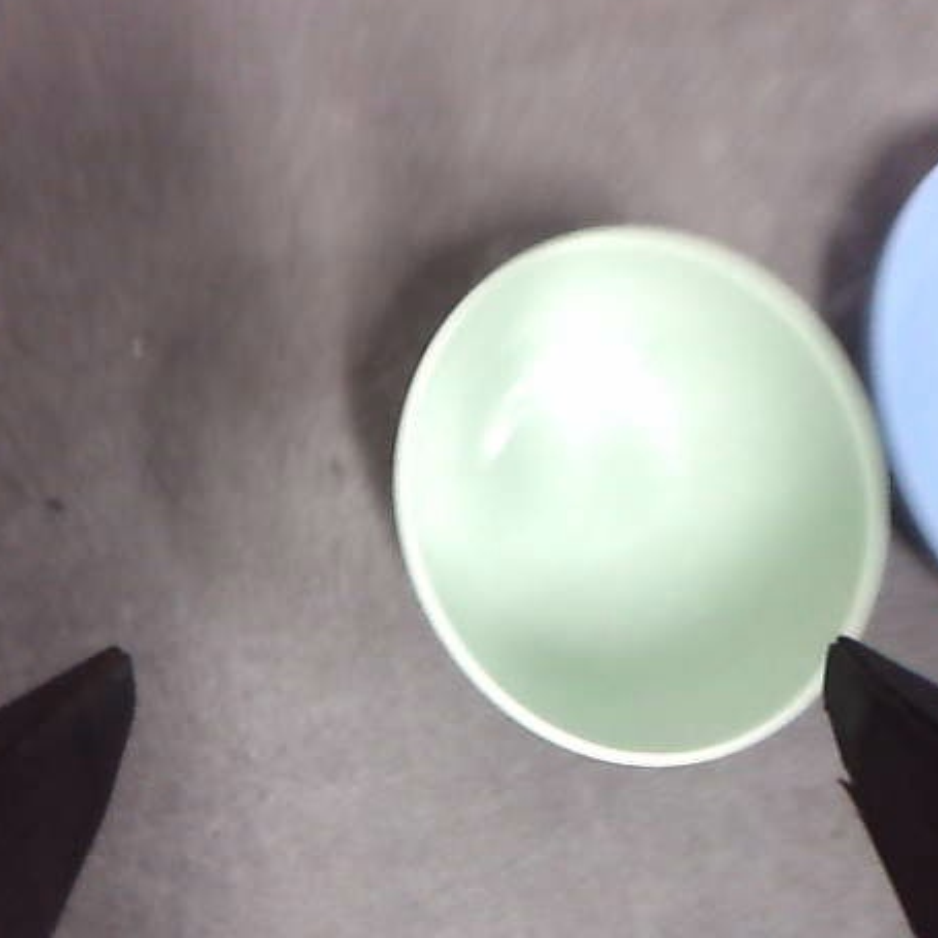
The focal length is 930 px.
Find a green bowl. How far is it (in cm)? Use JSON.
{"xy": [638, 489], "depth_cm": 28.9}
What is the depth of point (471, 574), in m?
0.254
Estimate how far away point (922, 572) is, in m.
0.323
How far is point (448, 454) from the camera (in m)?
0.258
